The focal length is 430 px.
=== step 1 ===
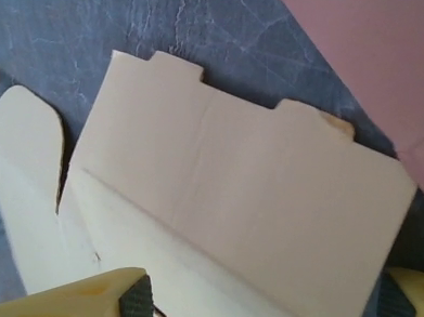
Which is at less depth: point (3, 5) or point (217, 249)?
point (217, 249)

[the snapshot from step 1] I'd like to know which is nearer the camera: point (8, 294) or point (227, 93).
point (227, 93)

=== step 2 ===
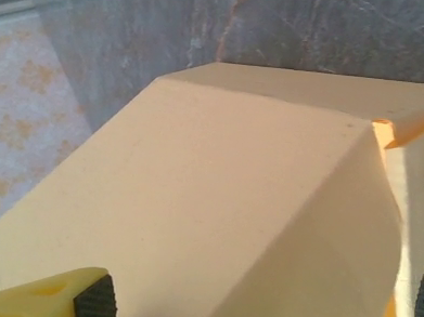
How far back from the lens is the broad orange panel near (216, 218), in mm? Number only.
114

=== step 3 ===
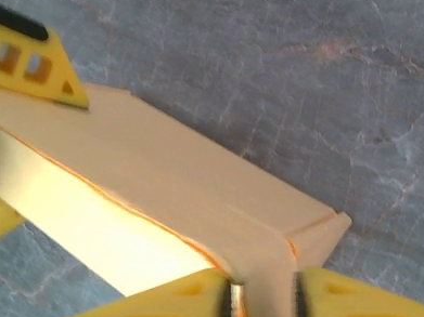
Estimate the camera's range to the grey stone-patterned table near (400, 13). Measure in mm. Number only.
211

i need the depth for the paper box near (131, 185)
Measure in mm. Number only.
129

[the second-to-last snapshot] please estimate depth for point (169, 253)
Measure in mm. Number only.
115

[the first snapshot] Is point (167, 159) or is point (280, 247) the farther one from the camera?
point (167, 159)

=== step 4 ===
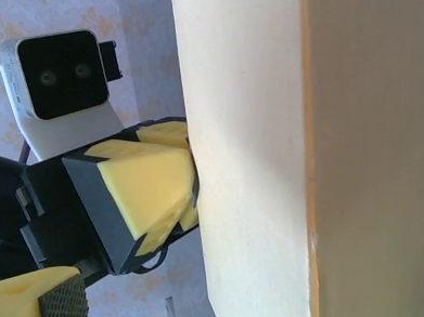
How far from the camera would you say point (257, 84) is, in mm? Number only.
84

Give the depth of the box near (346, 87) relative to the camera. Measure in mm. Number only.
65

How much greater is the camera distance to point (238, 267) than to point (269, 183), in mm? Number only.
45

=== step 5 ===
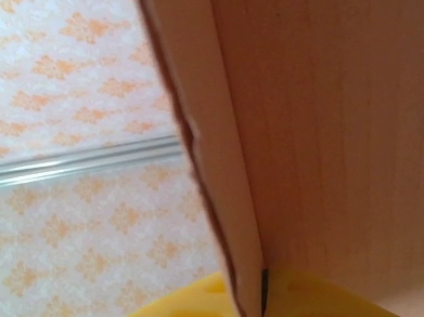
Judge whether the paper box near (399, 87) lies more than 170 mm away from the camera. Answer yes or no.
No.

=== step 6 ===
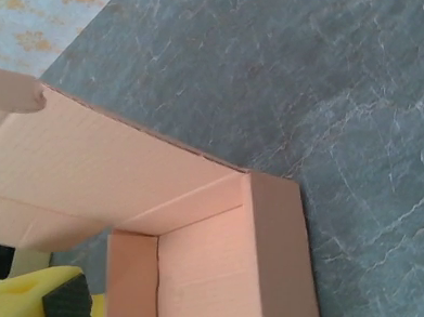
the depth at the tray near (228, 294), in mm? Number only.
264

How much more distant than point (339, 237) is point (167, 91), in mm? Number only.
166

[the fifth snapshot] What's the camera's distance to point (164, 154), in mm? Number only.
827

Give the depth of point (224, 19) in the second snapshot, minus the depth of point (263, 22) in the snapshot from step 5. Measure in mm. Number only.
154

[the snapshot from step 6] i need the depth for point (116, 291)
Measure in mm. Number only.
302

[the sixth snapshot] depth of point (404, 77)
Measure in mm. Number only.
200

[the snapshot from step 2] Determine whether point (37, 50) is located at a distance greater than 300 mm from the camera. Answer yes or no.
Yes.

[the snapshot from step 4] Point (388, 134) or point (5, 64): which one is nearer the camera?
point (388, 134)

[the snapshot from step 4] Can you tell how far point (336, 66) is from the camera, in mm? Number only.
64

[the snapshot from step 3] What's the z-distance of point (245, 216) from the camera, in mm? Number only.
138

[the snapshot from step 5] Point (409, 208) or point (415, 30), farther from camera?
point (409, 208)

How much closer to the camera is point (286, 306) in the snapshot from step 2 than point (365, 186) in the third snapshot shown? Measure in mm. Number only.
110

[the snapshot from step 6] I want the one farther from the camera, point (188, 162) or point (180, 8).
point (180, 8)

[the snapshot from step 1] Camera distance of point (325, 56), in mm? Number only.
80

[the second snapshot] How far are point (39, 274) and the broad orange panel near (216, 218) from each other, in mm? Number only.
67

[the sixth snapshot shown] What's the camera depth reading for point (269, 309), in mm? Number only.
194

